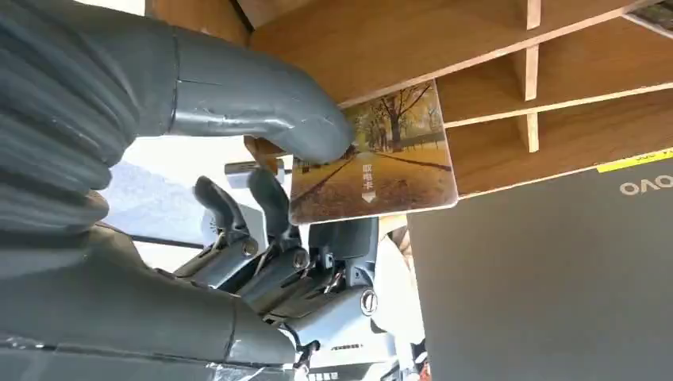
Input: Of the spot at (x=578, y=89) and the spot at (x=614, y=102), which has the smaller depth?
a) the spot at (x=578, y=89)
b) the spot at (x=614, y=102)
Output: a)
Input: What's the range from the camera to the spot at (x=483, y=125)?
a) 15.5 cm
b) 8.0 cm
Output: a)
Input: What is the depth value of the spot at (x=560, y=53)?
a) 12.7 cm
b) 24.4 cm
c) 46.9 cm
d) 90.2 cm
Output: a)
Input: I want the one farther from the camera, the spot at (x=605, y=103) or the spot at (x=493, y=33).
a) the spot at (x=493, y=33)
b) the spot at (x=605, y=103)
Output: b)
